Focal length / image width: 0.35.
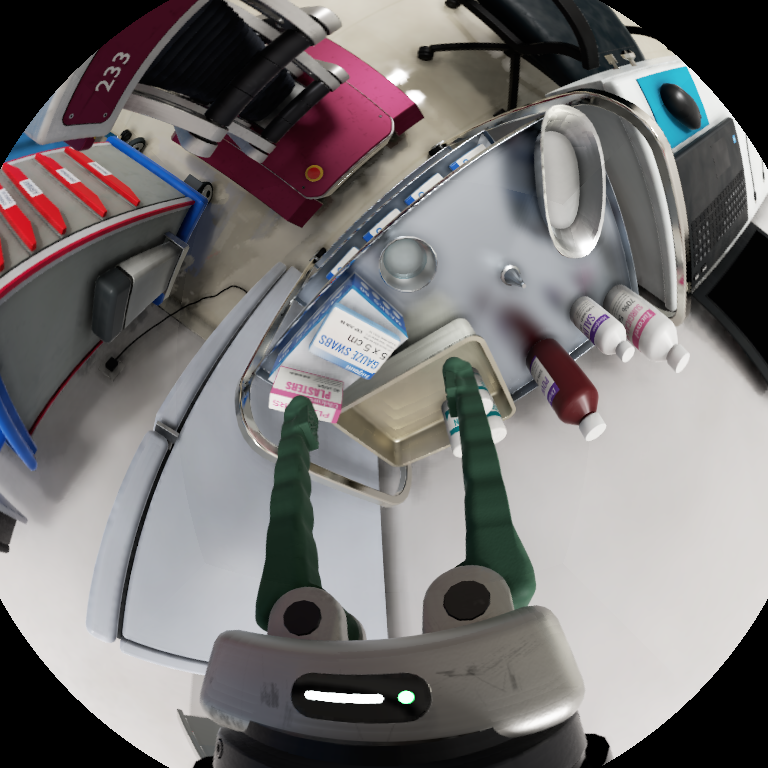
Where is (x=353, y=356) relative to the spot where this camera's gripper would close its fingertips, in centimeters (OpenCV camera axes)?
(-3.0, -3.7, 12.3)

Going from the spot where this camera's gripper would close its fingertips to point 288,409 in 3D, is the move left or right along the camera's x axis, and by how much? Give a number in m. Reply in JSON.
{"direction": "left", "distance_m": 0.056}

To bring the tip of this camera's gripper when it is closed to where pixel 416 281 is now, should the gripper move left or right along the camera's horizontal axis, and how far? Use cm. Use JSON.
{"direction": "right", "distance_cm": 4.1}

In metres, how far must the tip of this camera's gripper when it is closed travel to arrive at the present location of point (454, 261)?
0.22

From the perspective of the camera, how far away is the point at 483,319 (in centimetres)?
35.7

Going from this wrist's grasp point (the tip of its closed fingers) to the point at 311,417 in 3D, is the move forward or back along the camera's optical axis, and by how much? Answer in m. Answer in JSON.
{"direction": "back", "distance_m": 0.020}

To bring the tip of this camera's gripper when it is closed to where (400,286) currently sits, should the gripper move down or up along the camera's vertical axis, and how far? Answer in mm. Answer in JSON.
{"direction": "up", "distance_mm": 116}

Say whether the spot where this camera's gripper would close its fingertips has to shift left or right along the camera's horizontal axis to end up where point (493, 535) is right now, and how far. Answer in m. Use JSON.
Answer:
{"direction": "right", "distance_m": 0.030}

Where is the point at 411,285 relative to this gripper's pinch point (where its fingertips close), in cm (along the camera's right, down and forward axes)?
(3.5, -11.8, 11.4)

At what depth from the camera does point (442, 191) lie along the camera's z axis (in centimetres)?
24.0

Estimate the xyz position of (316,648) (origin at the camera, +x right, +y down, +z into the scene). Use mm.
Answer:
(-10, 40, 25)

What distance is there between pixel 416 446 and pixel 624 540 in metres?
0.41

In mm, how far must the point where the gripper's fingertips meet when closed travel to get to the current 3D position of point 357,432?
273

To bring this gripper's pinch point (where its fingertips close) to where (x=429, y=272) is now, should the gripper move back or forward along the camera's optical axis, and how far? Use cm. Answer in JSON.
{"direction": "forward", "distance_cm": 10.4}

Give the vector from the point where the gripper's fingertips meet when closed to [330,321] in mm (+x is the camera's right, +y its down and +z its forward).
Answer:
(-51, -71, 91)

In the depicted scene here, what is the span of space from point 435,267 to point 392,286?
0.05m

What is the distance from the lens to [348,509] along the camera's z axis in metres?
0.49

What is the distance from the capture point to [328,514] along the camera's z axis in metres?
0.45

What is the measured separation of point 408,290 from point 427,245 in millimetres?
55

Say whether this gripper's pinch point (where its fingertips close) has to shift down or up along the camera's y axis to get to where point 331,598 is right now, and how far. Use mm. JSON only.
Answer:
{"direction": "down", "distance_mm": 41}
